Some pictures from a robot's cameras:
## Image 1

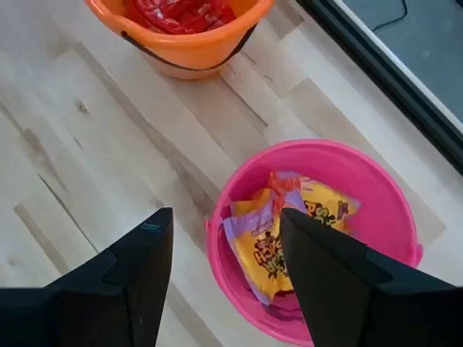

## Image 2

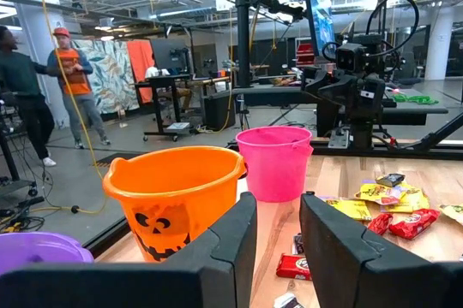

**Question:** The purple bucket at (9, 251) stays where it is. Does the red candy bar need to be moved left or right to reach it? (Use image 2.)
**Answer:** Left

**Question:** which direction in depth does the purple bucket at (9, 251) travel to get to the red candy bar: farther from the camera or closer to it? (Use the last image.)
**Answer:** Farther

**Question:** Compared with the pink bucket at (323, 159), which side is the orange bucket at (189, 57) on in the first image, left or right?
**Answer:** Left

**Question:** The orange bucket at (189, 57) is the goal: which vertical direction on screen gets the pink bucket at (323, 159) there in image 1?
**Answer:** Up

